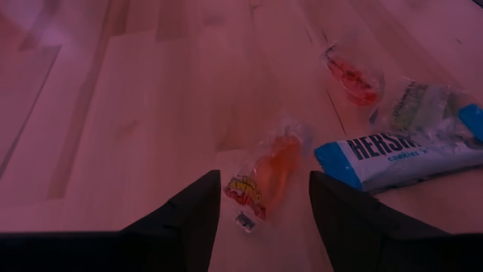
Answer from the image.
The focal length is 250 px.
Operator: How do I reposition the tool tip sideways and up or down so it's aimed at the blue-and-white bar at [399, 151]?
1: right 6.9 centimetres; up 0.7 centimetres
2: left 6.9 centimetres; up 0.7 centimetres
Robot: 1
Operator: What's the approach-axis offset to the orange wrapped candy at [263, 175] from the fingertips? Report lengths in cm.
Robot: 1.0 centimetres.
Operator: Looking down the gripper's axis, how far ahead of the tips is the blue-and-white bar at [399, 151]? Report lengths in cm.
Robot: 1.7 centimetres.
